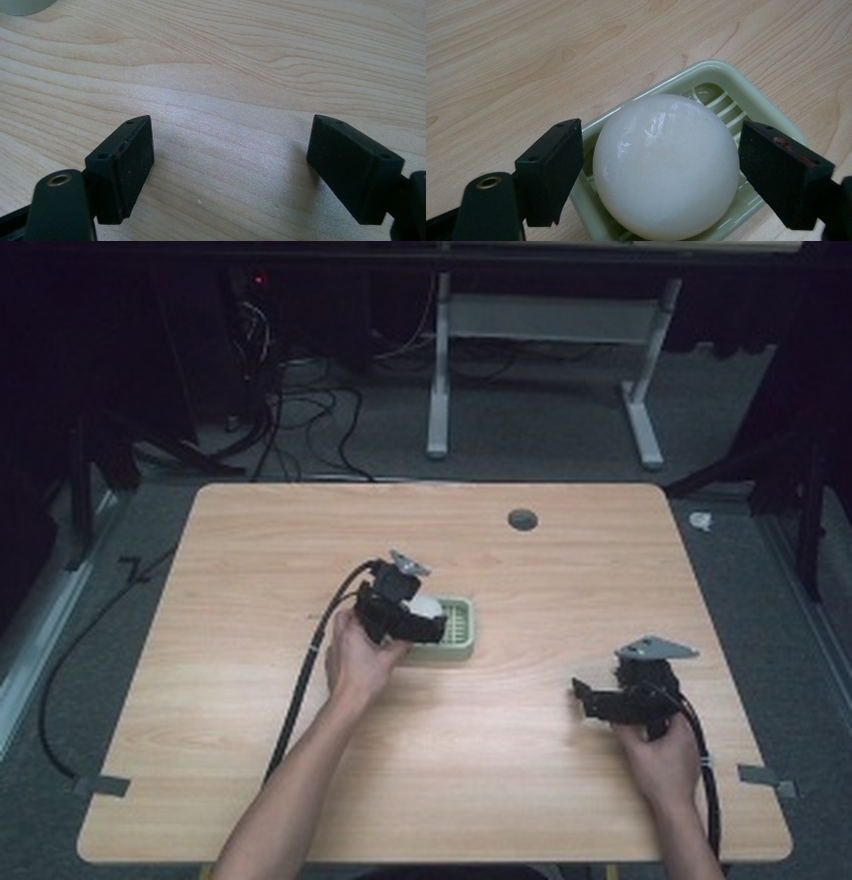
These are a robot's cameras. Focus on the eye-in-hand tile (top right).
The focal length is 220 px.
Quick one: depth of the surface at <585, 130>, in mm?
118 mm
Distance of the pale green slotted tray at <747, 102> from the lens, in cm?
13.4 cm
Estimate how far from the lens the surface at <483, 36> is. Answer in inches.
7.5 in
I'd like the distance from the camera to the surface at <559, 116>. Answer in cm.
15.8 cm
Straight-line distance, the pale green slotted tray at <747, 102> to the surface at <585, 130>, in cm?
9.9 cm
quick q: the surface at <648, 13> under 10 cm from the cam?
no
